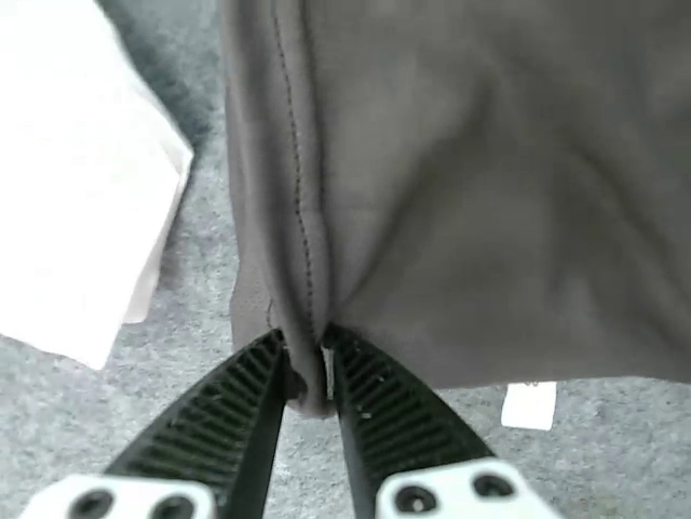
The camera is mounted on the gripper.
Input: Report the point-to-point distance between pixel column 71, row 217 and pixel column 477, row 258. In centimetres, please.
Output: ~11.2 centimeters.
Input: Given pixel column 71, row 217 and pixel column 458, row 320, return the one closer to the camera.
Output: Pixel column 71, row 217.
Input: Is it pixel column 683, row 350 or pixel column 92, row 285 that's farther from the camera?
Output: Pixel column 683, row 350.
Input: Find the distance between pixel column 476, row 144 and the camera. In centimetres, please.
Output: ~12.9 centimeters.
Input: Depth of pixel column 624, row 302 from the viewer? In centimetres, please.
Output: ~15.1 centimeters.
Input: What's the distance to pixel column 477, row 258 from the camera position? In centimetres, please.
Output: ~14.3 centimeters.
